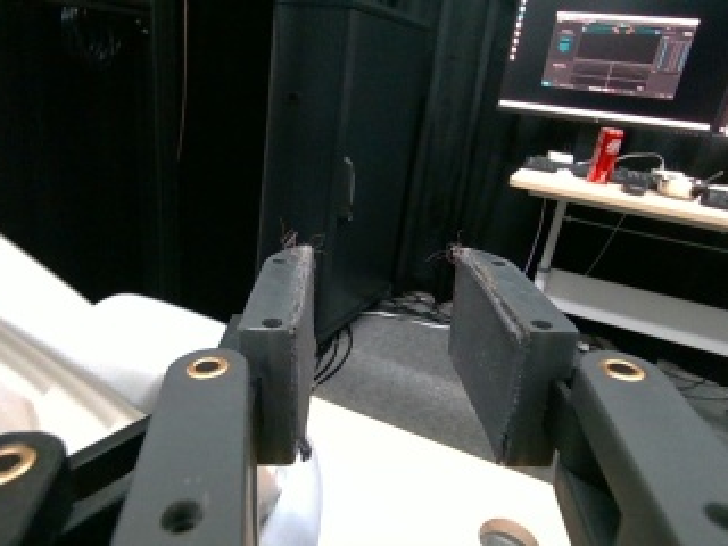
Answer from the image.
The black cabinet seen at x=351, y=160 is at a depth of 1.526 m.
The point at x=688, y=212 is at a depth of 1.184 m.
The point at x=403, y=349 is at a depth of 1.841 m.
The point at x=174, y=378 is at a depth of 0.065 m.
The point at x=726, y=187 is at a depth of 1.443 m.
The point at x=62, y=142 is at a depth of 1.124 m.
